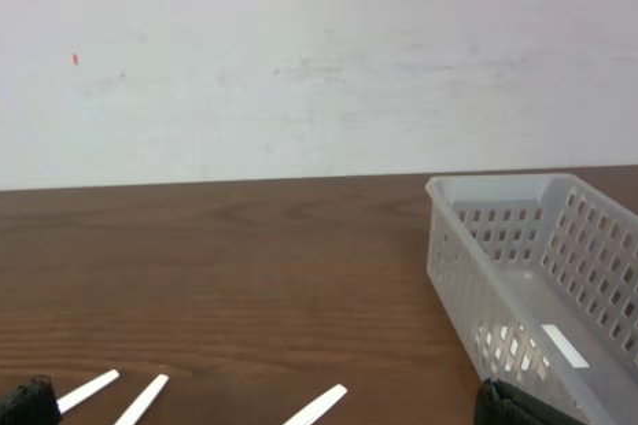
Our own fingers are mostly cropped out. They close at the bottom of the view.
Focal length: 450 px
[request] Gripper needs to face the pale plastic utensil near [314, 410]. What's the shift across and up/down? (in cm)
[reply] 3.5 to the right / 15.2 down
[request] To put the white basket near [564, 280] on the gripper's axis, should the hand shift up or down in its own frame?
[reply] down
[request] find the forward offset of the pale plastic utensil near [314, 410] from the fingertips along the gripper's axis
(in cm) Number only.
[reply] 14.4
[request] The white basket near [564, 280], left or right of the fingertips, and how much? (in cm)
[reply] 25.5 to the right
